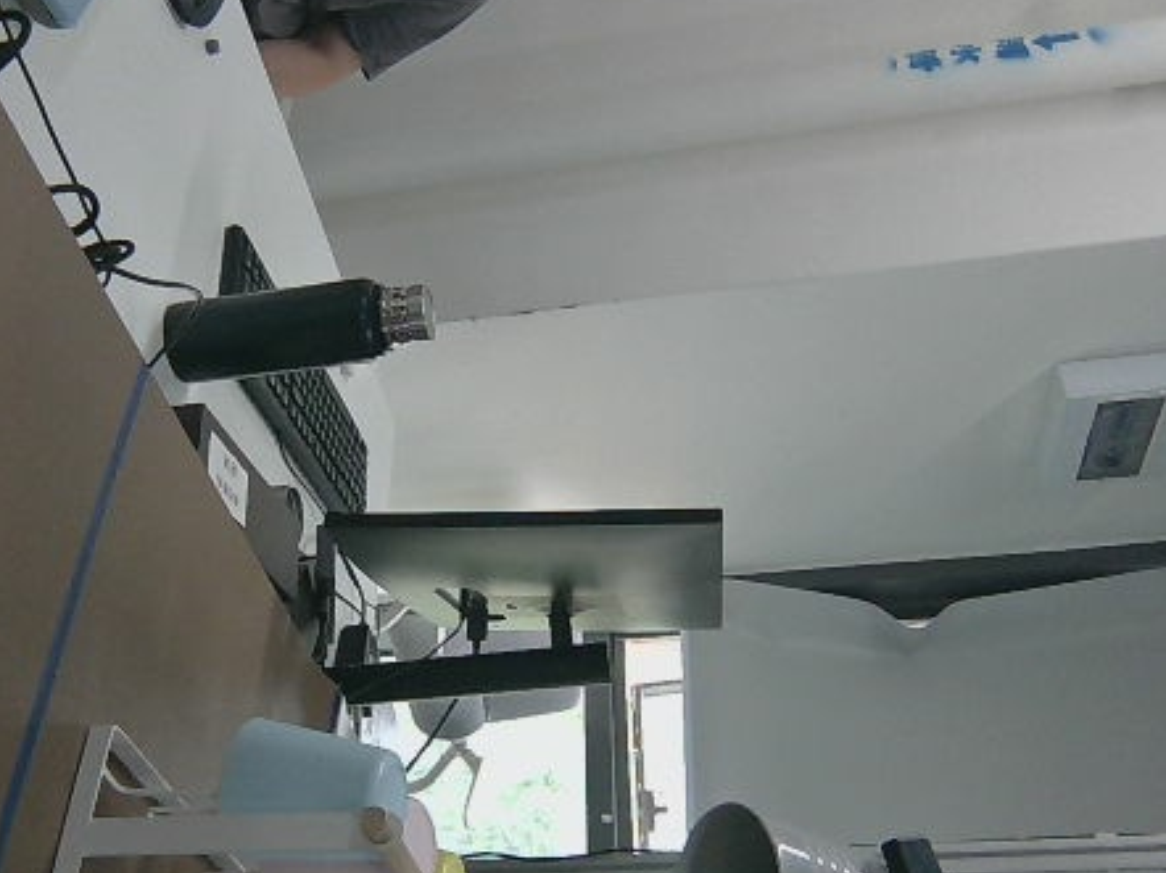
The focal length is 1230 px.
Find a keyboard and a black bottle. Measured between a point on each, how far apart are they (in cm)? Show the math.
Keyboard: at (302, 404), depth ≈ 132.8 cm
Black bottle: at (346, 320), depth ≈ 100.9 cm
Offset across the image ≈ 7.9 cm
Depth offset = 132.8 - 100.9 = 31.9 cm
Distance = √(offset across the image² + depth offset²) = √(7.9² + 31.9²) = 32.9 cm
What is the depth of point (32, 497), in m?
0.627
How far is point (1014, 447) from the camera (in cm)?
256.8
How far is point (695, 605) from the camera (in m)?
1.214
